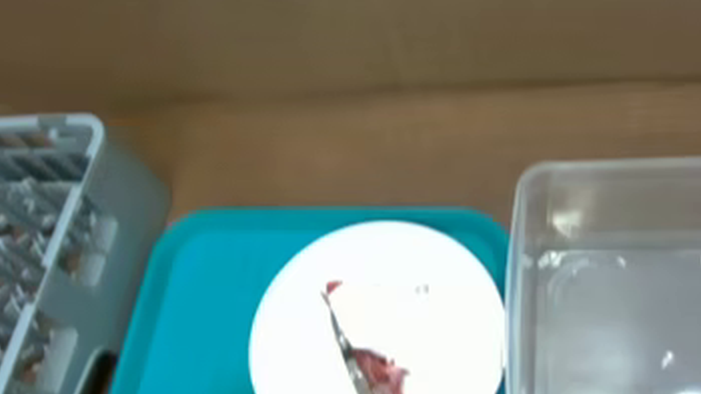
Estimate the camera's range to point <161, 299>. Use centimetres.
54.0 cm.
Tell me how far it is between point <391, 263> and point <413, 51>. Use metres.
0.183 m.
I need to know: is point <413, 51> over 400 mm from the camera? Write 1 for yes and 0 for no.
1
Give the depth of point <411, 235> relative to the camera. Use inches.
19.4 in.
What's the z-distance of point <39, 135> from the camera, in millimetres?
579 mm.
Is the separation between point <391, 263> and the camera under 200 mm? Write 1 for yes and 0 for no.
0
